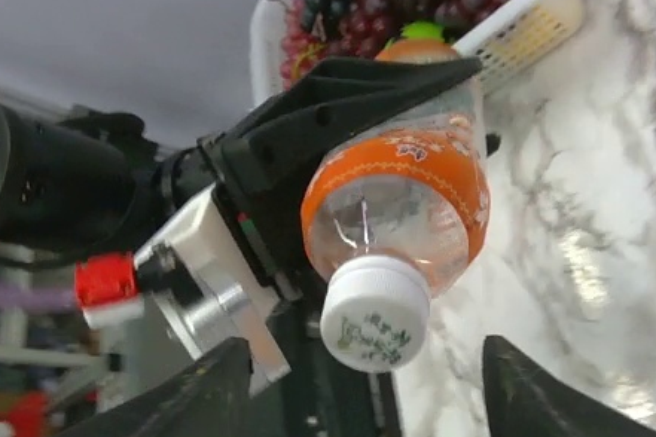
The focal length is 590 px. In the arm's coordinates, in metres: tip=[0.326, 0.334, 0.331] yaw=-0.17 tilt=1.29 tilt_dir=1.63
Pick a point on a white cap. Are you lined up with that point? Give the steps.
White cap: pixel (374, 324)
Going straight down, the gripper lands at: (410, 359)
Offset right in the picture ≈ -0.003 m
Offset up in the picture ≈ 0.009 m
Picture right, in the arm's axes = (cos(yaw), sin(yaw)) = (cos(-0.17), sin(-0.17)) = (0.986, -0.169)
Picture up, in the arm's axes = (-sin(yaw), cos(yaw)) = (0.169, 0.986)
Move = offset right × picture right + offset up × picture up = -0.003 × (0.986, -0.169) + 0.009 × (0.169, 0.986) = (-0.001, 0.009) m
Target = tip + move = (0.326, 0.334) + (-0.001, 0.009) = (0.325, 0.343) m
Length of the move = √((-0.001)² + 0.009²) = 0.009 m
Lined up (within 0.02 m)? 0.009 < 0.02, so yes
